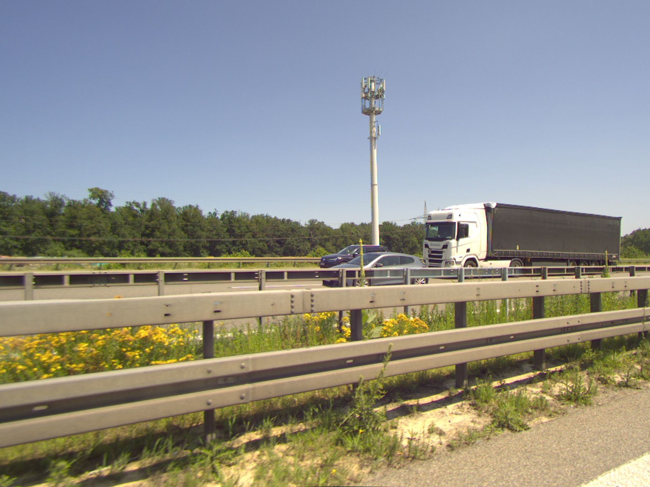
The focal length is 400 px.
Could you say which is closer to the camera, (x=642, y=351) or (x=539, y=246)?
(x=642, y=351)

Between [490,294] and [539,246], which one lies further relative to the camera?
[539,246]

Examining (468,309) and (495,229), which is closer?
(468,309)

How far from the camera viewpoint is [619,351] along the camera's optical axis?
5022 mm

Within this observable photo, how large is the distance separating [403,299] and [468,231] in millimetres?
18931

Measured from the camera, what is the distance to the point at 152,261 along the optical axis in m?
28.6

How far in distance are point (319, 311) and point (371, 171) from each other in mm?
76424

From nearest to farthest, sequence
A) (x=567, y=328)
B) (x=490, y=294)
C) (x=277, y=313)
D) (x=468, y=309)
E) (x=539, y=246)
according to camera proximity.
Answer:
(x=277, y=313), (x=490, y=294), (x=567, y=328), (x=468, y=309), (x=539, y=246)

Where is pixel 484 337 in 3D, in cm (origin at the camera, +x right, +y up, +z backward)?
(159, -90, -391)

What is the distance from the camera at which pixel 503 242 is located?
22.3 meters

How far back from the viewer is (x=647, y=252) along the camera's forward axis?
59.2 m

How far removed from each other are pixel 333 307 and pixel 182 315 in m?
1.17

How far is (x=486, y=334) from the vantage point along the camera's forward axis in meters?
3.84

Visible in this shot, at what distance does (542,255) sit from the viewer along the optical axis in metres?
25.0

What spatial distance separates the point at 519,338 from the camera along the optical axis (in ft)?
13.5

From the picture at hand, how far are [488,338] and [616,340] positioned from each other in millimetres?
3632

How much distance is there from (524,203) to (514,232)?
1764mm

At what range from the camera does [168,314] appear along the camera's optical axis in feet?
9.02

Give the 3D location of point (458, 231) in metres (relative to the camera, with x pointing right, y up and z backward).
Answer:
(7.91, 0.70, -23.33)

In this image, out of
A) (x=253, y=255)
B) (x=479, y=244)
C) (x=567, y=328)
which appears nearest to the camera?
(x=567, y=328)

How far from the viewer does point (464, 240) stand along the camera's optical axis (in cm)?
2130

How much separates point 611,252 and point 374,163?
5407 cm

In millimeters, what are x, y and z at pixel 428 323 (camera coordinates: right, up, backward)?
(1591, -1183, -6052)
